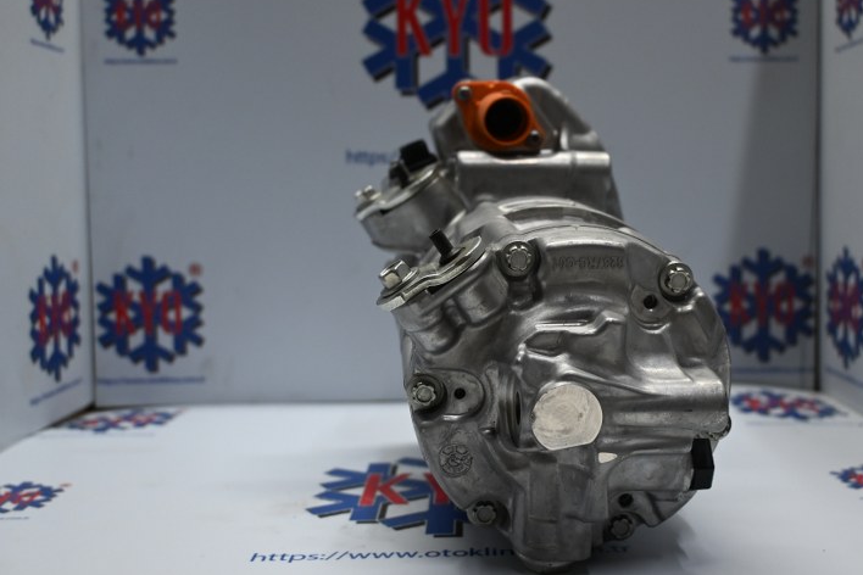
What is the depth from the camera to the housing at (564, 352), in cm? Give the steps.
Edge pixels: (405, 144), (666, 521)
Physical size across the view ~ 21.7 cm
Apparent size = sqrt((666 - 405)**2 + (521 - 144)**2) = 459 px
Focal length ~ 970 px
Depth = focal length * physical size / apparent size = 970 * 21.7 / 459 = 45.9 cm
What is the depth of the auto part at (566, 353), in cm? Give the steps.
Edge pixels: (402, 145), (666, 521)
Physical size across the view ~ 21.8 cm
Apparent size = sqrt((666 - 402)**2 + (521 - 145)**2) = 459 px
Depth = focal length * physical size / apparent size = 970 * 21.8 / 459 = 46.1 cm
